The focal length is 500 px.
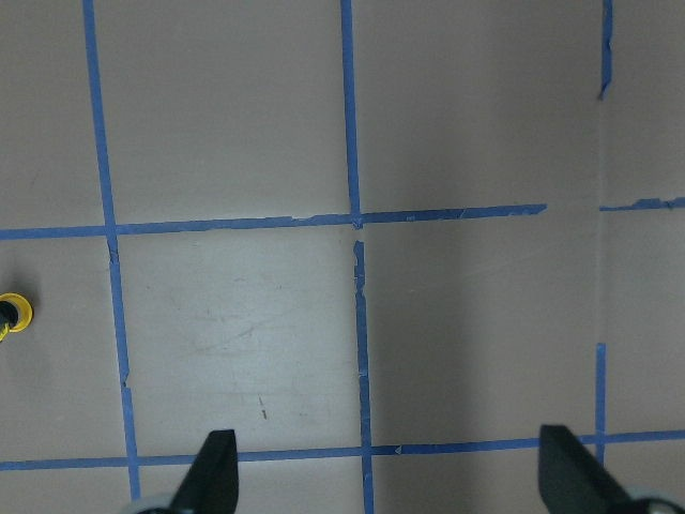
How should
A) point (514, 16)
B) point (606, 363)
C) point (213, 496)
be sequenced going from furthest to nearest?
point (606, 363) → point (514, 16) → point (213, 496)

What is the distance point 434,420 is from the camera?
1.667 ft

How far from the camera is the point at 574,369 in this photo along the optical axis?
1.651ft

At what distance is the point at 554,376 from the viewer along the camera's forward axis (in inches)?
19.84

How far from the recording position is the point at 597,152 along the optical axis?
478mm

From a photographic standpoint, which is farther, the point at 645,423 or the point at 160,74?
the point at 645,423

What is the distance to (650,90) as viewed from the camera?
18.55 inches

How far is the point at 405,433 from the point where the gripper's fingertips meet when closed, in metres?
0.373

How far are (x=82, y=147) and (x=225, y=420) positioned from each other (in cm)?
30.2

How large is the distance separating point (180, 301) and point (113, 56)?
23.9cm

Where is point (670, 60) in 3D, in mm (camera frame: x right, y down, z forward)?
(308, -188, 468)

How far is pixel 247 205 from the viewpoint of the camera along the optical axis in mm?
481

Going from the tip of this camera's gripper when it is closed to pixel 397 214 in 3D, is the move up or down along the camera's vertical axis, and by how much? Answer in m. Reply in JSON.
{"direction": "up", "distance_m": 0.101}

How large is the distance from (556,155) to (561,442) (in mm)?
403

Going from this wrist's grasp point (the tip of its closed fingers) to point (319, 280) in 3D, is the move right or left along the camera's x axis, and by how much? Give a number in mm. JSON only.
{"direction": "left", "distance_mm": 38}

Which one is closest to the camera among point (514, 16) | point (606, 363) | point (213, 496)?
point (213, 496)

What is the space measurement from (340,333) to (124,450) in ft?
0.833

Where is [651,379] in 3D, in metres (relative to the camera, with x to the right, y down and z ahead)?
(0.312, 0.123, 0.505)

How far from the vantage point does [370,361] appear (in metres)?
0.500

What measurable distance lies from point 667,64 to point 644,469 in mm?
408

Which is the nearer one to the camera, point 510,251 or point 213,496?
point 213,496

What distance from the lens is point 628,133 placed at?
47.6cm

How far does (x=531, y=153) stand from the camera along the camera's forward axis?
1.565 feet

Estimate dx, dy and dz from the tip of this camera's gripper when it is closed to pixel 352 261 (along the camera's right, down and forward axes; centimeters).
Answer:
(-0.5, -5.5, 32.8)

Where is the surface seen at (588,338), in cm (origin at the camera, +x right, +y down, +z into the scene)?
(24.4, 8.0, 49.9)

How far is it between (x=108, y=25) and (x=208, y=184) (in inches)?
6.74

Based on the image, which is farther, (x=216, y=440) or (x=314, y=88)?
(x=314, y=88)
